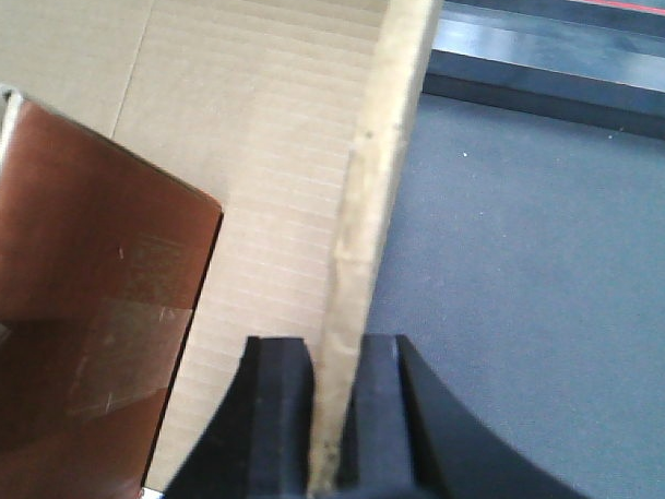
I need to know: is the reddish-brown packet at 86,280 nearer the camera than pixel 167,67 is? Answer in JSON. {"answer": true}
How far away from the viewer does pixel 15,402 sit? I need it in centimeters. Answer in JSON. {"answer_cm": 16.2}
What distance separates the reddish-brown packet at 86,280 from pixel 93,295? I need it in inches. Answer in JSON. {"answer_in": 0.3}
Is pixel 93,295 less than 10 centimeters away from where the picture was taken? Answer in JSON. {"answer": false}
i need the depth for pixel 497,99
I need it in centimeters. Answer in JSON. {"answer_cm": 83.8}
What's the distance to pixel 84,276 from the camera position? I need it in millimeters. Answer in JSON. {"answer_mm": 178}
